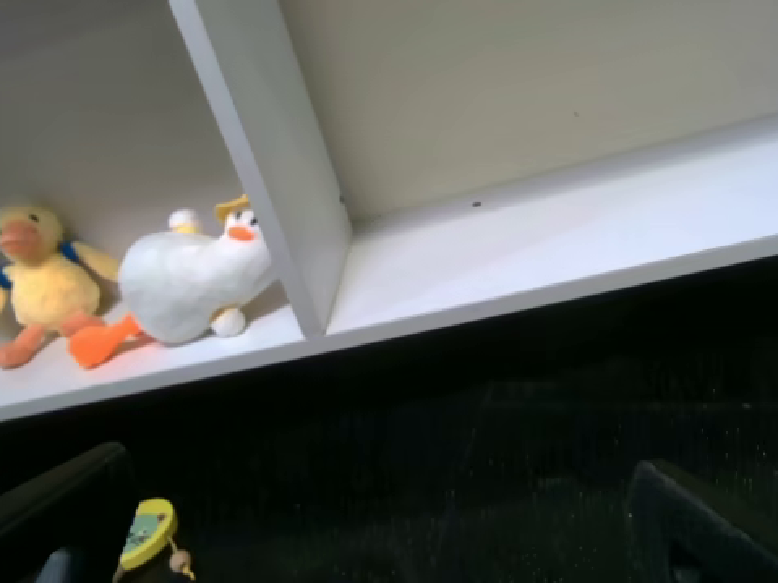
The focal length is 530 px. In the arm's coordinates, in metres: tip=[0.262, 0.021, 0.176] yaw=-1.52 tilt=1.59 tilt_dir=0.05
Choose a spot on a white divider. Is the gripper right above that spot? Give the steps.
White divider: pixel (234, 29)
Going straight down, the gripper lands: below the picture
Gap right in the picture ≈ -0.063 m
Gap up in the picture ≈ 0.242 m
Picture right, in the arm's axes = (cos(yaw), sin(yaw)) = (cos(-1.52), sin(-1.52)) = (0.051, -0.999)
Picture up, in the arm's axes = (-sin(yaw), cos(yaw)) = (0.999, 0.051)
Move = gap right · picture right + gap up · picture up = -0.063 · (0.051, -0.999) + 0.242 · (0.999, 0.051) = (0.239, 0.075) m
New position = tip + move = (0.262, 0.021) + (0.239, 0.075) = (0.501, 0.096) m
Distance to move = √(0.239² + 0.075²) = 0.250 m
Lined up (within 0.02 m)? 0.250 ≥ 0.02, so no
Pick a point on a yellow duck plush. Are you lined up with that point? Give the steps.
Yellow duck plush: pixel (51, 284)
Going straight down, the gripper lands: below the picture
Gap right in the picture ≈ -0.300 m
Gap up in the picture ≈ 0.304 m
Picture right, in the arm's axes = (cos(yaw), sin(yaw)) = (cos(-1.52), sin(-1.52)) = (0.051, -0.999)
Picture up, in the arm's axes = (-sin(yaw), cos(yaw)) = (0.999, 0.051)
Move = gap right · picture right + gap up · picture up = -0.300 · (0.051, -0.999) + 0.304 · (0.999, 0.051) = (0.288, 0.315) m
New position = tip + move = (0.262, 0.021) + (0.288, 0.315) = (0.550, 0.336) m
Distance to move = √(0.288² + 0.315²) = 0.427 m
Lined up (within 0.02 m)? 0.427 ≥ 0.02, so no
